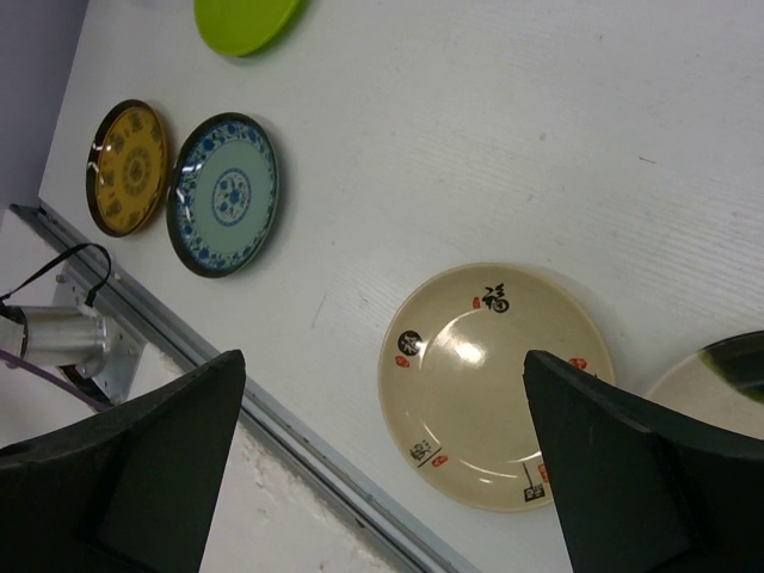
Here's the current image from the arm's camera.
The Euclidean distance from the gripper fingertips to the cream plate seen at (462, 333) is 6.6 inches.
The Euclidean distance from the gripper fingertips to the blue-patterned plate seen at (223, 179) is 13.7 inches.
